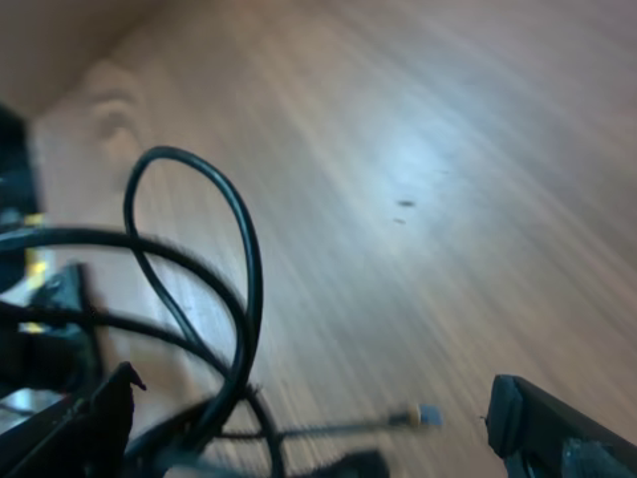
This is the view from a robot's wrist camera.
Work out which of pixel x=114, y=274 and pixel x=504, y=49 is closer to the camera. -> pixel x=504, y=49
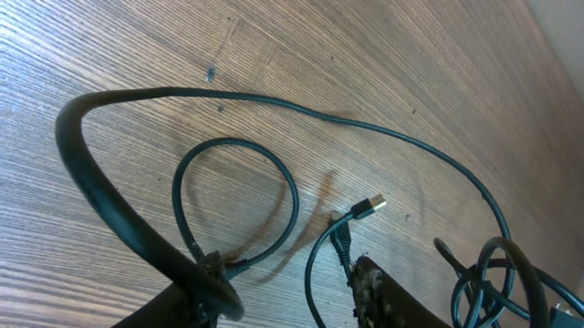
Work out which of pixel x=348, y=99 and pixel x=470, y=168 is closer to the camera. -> pixel x=348, y=99
